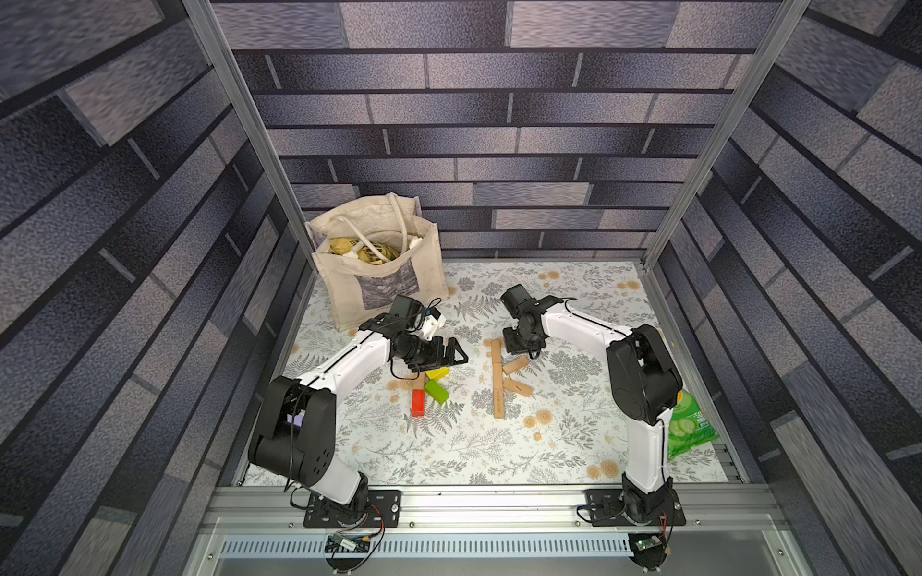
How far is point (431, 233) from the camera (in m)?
0.92
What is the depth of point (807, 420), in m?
0.69
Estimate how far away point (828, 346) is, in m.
0.65
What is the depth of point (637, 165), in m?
1.00
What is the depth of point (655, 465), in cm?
61.0
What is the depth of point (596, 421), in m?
0.88
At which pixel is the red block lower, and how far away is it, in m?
(418, 406), 0.885 m
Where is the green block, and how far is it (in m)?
(434, 389), 0.920 m
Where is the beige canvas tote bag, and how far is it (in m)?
(372, 253), 0.915 m
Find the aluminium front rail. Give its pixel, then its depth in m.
(488, 516), 0.767 m
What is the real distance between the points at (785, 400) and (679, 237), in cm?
55.0
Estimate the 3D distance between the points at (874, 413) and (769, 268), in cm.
32.1
